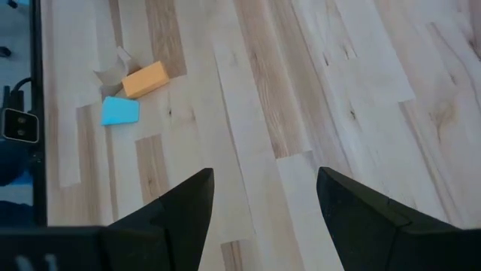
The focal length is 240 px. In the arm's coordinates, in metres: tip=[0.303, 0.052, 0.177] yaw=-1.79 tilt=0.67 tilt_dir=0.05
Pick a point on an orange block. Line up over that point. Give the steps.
Orange block: at (147, 78)
Going straight down, the gripper lands at: (285, 196)
Offset right in the image: about -0.176 m
Offset up in the image: about 0.156 m
Image right, in the arm's axes = (cos(yaw), sin(yaw)) = (cos(-1.79), sin(-1.79)) = (-0.217, -0.976)
Image up, in the arm's axes = (-sin(yaw), cos(yaw)) = (0.976, -0.217)
Move = offset right * image right + offset up * image up = -0.176 * (-0.217, -0.976) + 0.156 * (0.976, -0.217) = (0.190, 0.138) m
New position = tip + move = (0.303, 0.052) + (0.190, 0.138) = (0.493, 0.190) m
Length of the move = sqrt(0.190^2 + 0.138^2) = 0.235 m
Already lined up (within 0.02 m)? 0.235 >= 0.02, so no
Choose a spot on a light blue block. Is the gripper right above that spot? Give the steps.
Light blue block: at (121, 109)
Going straight down, the gripper lands at: (285, 196)
Offset right in the image: about -0.212 m
Offset up in the image: about 0.114 m
Image right, in the arm's axes = (cos(yaw), sin(yaw)) = (cos(-1.79), sin(-1.79)) = (-0.217, -0.976)
Image up, in the arm's axes = (-sin(yaw), cos(yaw)) = (0.976, -0.217)
Move = offset right * image right + offset up * image up = -0.212 * (-0.217, -0.976) + 0.114 * (0.976, -0.217) = (0.157, 0.182) m
New position = tip + move = (0.303, 0.052) + (0.157, 0.182) = (0.460, 0.234) m
Length of the move = sqrt(0.157^2 + 0.182^2) = 0.240 m
Lined up (within 0.02 m)? 0.240 >= 0.02, so no
